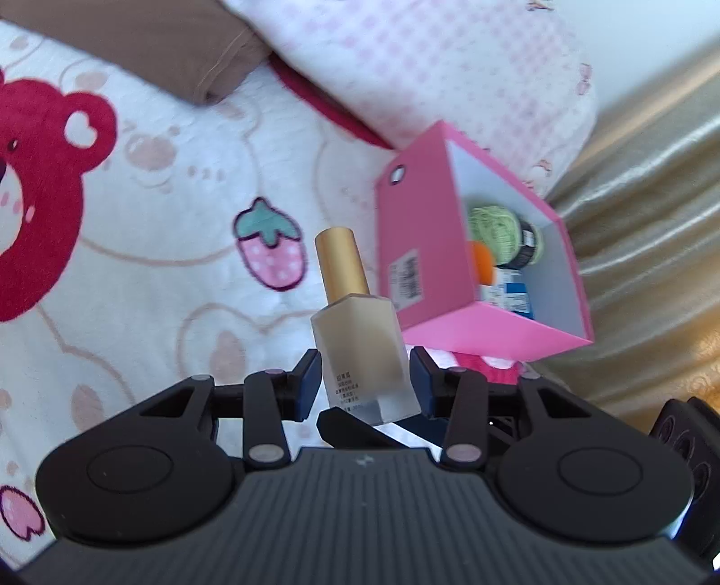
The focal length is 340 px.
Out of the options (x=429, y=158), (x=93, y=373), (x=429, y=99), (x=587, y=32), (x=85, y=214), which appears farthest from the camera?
(x=587, y=32)

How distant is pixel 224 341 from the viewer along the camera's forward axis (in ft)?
0.705

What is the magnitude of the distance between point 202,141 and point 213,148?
1.2 centimetres

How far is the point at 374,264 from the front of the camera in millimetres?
333

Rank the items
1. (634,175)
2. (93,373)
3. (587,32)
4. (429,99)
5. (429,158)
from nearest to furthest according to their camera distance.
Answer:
(93,373), (429,158), (429,99), (587,32), (634,175)

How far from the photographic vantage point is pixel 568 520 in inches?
1.48

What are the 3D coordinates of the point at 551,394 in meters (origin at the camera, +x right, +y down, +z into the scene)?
(0.052, 0.033, 0.079)

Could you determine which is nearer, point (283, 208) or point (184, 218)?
point (184, 218)

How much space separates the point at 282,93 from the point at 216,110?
3.50 inches

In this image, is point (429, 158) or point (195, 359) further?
point (429, 158)

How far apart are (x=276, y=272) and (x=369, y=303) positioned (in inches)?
5.17

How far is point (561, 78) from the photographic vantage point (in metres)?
0.400

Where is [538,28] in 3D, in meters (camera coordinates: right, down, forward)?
(0.254, -0.360, 0.335)

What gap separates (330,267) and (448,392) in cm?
9.3

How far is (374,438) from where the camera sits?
12.1 cm

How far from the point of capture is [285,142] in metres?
0.311

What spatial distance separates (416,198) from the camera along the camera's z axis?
1.010ft

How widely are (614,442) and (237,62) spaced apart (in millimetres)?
373

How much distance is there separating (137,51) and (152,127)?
86 mm

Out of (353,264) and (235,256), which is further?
(235,256)

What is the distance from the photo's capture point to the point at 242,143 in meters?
0.281

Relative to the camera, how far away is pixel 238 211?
0.260 metres

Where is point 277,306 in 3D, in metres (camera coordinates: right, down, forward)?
(-0.065, 0.022, 0.252)
